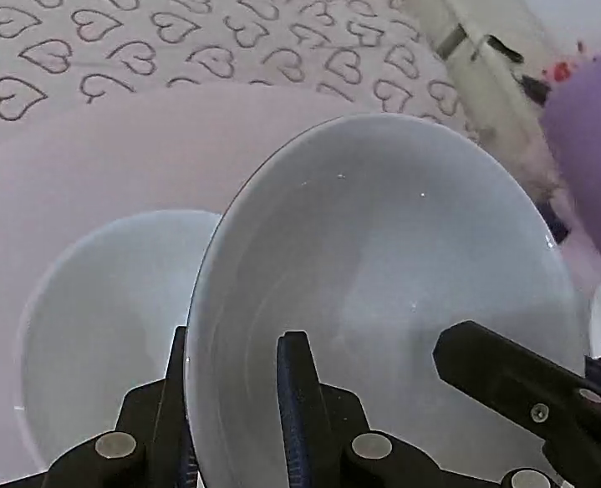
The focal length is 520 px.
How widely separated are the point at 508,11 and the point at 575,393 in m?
1.44

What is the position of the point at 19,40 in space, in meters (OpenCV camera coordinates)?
(-0.477, -0.349, 0.760)

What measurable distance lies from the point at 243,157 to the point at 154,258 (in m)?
0.14

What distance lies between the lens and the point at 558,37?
1.30 metres

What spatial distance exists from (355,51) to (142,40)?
46.4 cm

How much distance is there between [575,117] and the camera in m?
0.57

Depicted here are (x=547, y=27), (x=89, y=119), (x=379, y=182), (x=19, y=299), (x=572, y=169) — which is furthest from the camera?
(x=547, y=27)

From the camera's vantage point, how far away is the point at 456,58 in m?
1.14

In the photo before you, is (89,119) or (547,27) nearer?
(89,119)

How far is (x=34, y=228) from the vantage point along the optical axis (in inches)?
9.73

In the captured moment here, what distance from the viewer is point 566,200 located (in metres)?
0.64

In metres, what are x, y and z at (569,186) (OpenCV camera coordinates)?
(0.346, -0.067, 0.606)

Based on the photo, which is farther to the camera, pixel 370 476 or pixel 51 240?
pixel 51 240

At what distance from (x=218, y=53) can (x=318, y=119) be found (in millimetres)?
640

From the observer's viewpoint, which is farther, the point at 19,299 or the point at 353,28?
the point at 353,28

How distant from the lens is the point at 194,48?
0.91 m

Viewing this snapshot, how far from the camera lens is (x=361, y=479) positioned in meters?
0.08

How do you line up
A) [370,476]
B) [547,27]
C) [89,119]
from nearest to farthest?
[370,476], [89,119], [547,27]

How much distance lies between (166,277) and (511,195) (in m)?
0.14

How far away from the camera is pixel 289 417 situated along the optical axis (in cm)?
9.2

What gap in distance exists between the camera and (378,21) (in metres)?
1.14

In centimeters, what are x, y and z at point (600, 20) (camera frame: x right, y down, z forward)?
(84.6, -58.9, 117.8)

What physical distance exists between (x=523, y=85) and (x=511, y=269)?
1029mm
